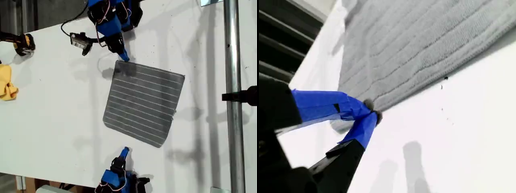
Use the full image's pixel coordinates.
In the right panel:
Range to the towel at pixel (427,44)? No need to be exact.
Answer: Approximately 0.19 metres.
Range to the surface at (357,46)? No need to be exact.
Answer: Approximately 0.32 metres.
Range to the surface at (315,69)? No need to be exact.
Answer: Approximately 0.47 metres.
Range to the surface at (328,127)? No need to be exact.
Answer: Approximately 0.29 metres.
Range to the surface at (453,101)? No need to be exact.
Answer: Approximately 0.15 metres.
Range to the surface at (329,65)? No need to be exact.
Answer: Approximately 0.40 metres.
